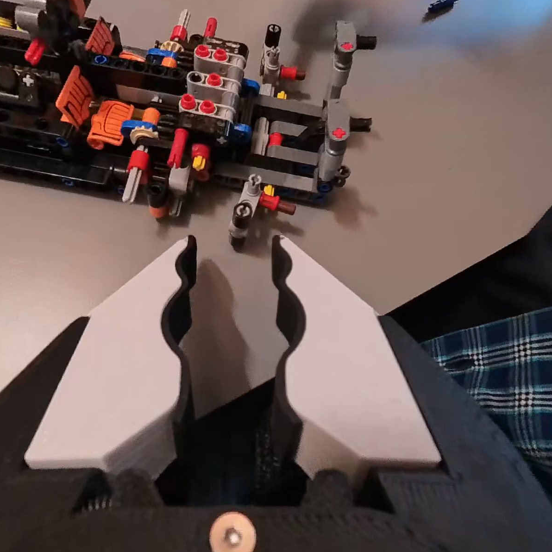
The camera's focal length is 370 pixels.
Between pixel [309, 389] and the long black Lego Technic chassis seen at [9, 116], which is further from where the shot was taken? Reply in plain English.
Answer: The long black Lego Technic chassis seen at [9, 116], by depth.
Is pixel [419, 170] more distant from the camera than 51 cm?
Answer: No.
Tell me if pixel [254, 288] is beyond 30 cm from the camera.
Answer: No.
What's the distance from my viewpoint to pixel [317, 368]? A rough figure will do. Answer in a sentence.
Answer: That's 8 cm.
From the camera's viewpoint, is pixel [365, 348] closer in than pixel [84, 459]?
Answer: No.
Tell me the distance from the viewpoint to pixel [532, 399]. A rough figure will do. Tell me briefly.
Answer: 14 cm from the camera.
